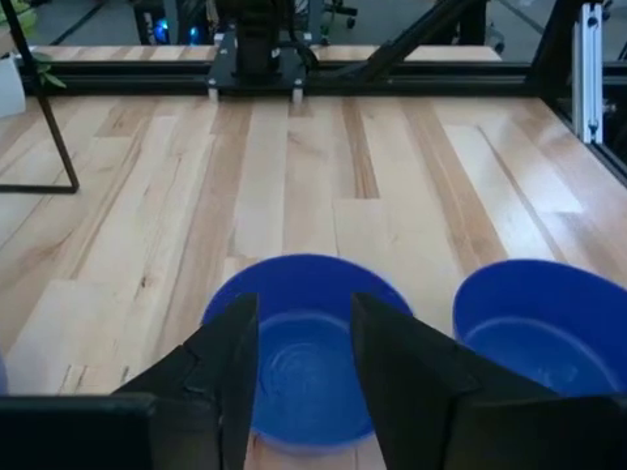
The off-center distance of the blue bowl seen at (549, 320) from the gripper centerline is 172 mm to the right.
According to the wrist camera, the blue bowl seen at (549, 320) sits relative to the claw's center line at 88 mm down.
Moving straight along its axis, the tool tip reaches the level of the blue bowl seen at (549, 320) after 144 mm.
